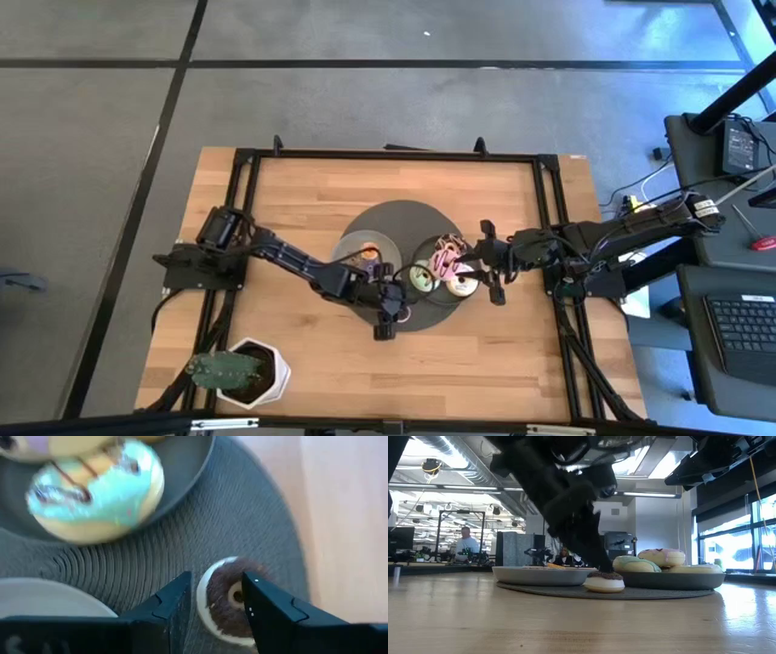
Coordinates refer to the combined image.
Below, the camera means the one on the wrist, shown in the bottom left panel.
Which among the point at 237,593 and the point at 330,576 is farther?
the point at 330,576

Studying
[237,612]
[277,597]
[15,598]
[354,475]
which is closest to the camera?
[277,597]

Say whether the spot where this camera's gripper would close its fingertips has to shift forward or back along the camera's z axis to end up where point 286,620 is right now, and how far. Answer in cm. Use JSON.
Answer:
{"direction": "back", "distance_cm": 5.1}

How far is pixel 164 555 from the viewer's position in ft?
0.483

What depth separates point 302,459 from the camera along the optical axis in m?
0.173

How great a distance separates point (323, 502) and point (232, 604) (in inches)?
4.62

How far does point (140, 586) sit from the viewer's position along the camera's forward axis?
0.140m

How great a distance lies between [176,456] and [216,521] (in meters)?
0.071

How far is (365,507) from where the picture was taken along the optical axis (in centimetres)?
15.4

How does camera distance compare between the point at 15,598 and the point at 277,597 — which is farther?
the point at 15,598

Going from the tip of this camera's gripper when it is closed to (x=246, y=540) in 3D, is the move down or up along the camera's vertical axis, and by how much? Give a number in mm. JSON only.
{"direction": "up", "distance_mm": 24}

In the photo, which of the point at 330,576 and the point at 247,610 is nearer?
the point at 247,610

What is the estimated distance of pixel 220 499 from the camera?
0.161m

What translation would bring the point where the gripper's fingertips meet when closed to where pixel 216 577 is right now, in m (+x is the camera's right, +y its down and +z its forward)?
(0.002, -0.001, 0.006)

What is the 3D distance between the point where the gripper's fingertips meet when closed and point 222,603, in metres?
0.014

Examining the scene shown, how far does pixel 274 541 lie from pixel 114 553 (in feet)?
0.398

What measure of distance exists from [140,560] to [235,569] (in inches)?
2.82

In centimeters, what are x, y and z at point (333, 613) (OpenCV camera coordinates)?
(9.2, 4.4, 13.0)

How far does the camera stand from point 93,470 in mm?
118

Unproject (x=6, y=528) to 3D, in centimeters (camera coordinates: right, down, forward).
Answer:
(-14.4, -1.4, 14.8)

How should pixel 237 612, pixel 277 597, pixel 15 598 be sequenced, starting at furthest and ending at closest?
1. pixel 15 598
2. pixel 237 612
3. pixel 277 597

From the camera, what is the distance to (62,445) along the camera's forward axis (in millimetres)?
117

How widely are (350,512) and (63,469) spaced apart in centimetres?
20.8

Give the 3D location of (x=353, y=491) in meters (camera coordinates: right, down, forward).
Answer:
(0.130, -0.046, 0.160)

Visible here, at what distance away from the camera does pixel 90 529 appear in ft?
0.364

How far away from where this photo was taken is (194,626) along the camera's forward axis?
0.424 feet

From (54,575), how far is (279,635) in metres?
0.156
